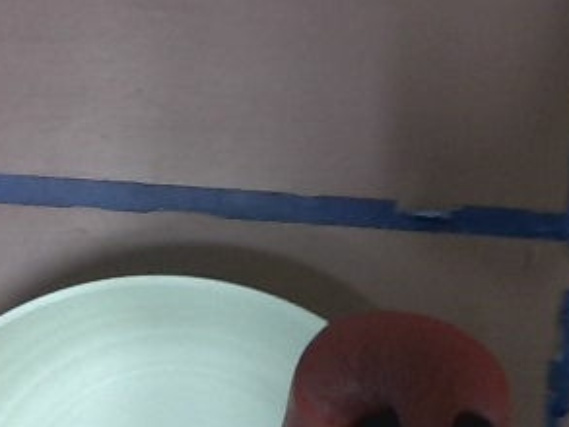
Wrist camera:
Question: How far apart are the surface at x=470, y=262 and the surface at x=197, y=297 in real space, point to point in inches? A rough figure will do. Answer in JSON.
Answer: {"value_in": 4}

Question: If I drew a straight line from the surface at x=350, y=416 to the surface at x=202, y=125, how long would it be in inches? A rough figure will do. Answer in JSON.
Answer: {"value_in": 6}

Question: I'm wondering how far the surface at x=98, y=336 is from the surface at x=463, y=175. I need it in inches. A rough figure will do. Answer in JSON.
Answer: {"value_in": 5}

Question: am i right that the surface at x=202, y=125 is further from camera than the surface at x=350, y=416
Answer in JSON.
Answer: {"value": true}

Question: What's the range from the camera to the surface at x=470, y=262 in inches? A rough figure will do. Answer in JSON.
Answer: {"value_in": 12}

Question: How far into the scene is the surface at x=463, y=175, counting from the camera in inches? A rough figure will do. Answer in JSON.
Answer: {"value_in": 12}

